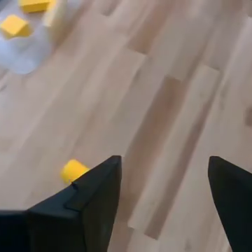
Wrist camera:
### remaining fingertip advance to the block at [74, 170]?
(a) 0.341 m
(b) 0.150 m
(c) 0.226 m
b

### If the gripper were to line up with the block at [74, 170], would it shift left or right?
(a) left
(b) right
a

